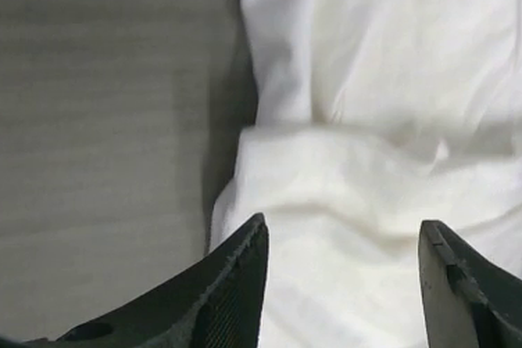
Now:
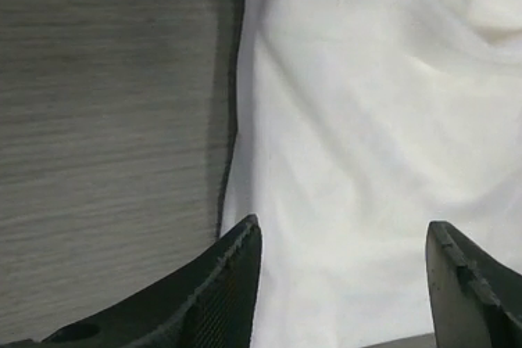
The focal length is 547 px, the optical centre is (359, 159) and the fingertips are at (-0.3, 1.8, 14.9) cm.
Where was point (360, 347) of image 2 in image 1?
out of view
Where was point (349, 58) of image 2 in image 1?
[289, 263]
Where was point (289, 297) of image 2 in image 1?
out of view
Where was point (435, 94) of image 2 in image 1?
[364, 277]
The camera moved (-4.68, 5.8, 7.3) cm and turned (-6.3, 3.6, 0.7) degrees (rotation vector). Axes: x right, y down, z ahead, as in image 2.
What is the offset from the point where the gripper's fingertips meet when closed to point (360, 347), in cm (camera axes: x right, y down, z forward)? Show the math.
Same point in image 1: out of view, so can't triangulate
Depth by eye ≈ 28.4 cm
Right of the camera = (x - centre x) · depth / focal length = (360 - 359) · 28.4 / 547 = 0.1 cm
Down from the camera = (y - centre y) · depth / focal length = (347 - 159) · 28.4 / 547 = 9.8 cm
From the fingertips = (right, down, depth) - fingertips = (0.1, 9.8, 28.4) - (-0.3, 1.8, 14.9) = (0.4, 8.0, 13.5) cm
If I closed now, would that point be between the fingertips? no
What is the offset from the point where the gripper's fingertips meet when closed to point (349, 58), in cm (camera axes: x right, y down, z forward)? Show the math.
Same point in image 1: (289, 263)
Lens distortion: small
Without the rotation = (289, 263) rotated by (6.3, -3.6, -0.7) degrees = (256, 203)
Shift in y = 203 - 58 = 145 px
Pixels from centre = 203 - 159 = 44 px
Depth = (focal length · move down - pixels from centre · move ahead) / shift = (547 · 5.8 - 44 · 7.3) / 145 = (3172.6 - 321.2) / 145 = 2851.4 / 145 = 19.7 cm
Right of the camera = (x - centre x) · depth / focal length = (349 - 359) · 19.7 / 547 = -0.4 cm
Down from the camera = (y - centre y) · depth / focal length = (58 - 159) · 19.7 / 547 = -3.6 cm
From the fingertips = (right, down, depth) - fingertips = (-0.4, -3.6, 19.7) - (-0.3, 1.8, 14.9) = (-0.1, -5.4, 4.8) cm
If I closed now, would that point be between the fingertips? no
